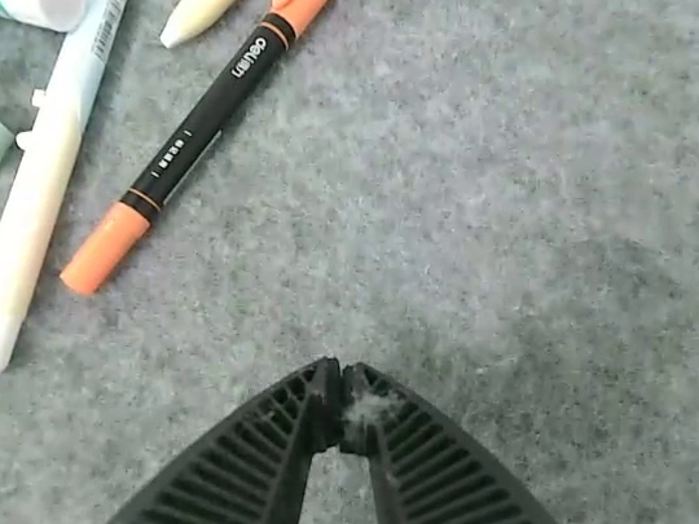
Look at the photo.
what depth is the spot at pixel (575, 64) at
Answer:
19.9cm
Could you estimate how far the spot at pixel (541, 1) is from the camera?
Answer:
20.9cm
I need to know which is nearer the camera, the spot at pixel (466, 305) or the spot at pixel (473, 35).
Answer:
the spot at pixel (466, 305)
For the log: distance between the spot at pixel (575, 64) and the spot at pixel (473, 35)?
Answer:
3.6cm
